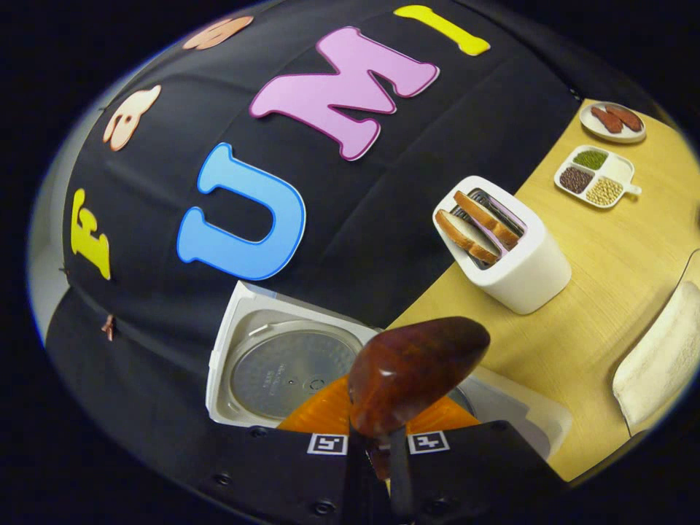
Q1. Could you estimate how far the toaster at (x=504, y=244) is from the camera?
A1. About 9.7 inches from the camera.

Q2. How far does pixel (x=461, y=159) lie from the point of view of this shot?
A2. Estimated at 18.3 inches.

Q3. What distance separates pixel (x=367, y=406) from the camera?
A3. Close to 2.8 inches.

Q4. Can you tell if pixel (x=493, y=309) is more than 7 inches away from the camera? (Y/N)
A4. Y

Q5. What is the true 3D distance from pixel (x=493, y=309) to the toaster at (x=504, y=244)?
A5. It's about 8.0 inches.

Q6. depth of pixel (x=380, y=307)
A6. Close to 25.9 inches.

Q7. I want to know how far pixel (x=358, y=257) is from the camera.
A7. About 22.6 inches from the camera.

